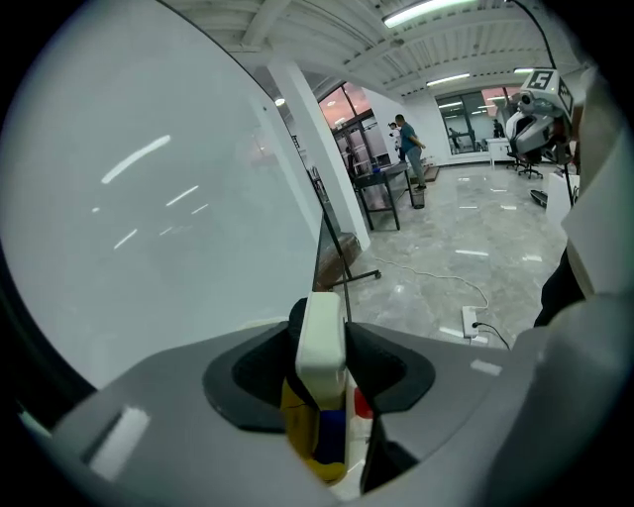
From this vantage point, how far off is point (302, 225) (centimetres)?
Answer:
Point (302, 225) appears at a camera distance of 48.1 centimetres.
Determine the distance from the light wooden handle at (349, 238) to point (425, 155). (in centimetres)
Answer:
This photo doesn't show any light wooden handle.
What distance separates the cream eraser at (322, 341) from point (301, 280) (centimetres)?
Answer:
Taking depth into account, the cream eraser at (322, 341) and point (301, 280) are 25.7 centimetres apart.
